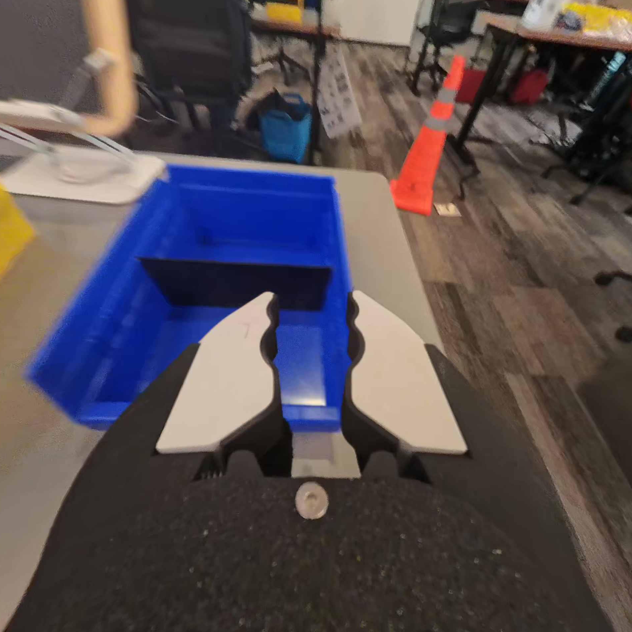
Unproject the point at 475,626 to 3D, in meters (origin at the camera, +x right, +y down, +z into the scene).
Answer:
(0.022, 0.043, 0.037)

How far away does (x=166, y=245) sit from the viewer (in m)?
0.319

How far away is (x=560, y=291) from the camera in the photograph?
4.596ft

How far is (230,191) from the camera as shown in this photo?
352 mm

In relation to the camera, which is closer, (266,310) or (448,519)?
(448,519)

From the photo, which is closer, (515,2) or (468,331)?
(468,331)

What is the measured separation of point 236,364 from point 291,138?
2.154 metres

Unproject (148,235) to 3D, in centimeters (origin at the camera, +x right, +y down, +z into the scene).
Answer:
(-18.0, -8.6, 28.6)

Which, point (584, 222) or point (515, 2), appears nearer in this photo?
point (584, 222)

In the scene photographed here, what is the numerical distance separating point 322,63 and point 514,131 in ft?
7.569

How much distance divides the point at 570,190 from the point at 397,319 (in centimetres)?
297.6

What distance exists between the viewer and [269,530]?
45 millimetres

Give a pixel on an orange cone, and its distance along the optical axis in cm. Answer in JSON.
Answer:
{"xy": [427, 152], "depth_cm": 153.9}

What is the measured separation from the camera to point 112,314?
0.231 m

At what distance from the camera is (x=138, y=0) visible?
3.875 ft

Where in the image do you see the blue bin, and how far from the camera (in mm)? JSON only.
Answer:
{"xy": [237, 209], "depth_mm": 372}

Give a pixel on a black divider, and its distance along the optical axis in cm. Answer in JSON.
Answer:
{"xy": [237, 283], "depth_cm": 29.4}

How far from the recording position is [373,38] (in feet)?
15.786

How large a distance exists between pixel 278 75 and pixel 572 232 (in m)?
3.512

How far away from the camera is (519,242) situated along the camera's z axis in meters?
1.640
